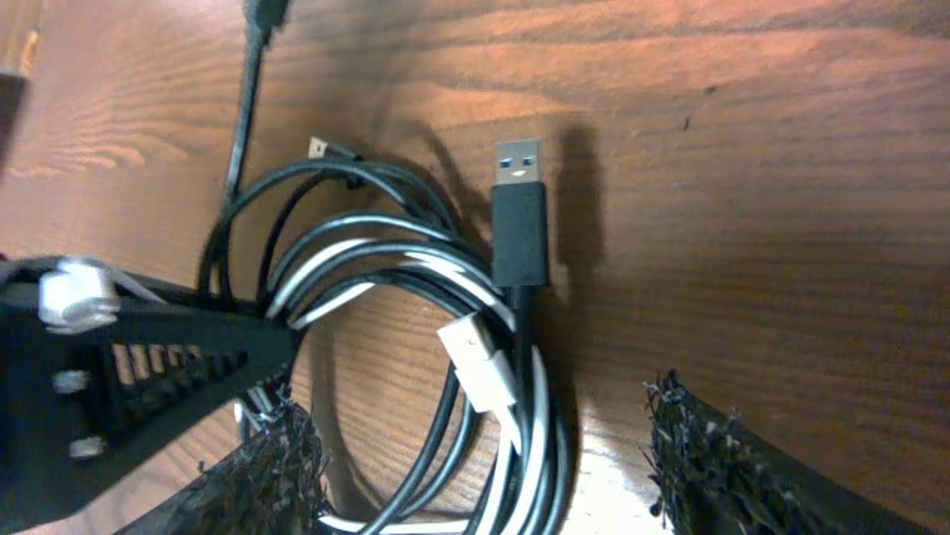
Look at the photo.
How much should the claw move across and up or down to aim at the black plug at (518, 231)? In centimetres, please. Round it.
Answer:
right 1, up 3
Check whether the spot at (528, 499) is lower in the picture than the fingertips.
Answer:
yes
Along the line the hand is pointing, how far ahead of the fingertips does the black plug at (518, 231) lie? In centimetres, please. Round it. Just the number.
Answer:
4
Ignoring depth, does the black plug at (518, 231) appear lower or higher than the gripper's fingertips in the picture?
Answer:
higher
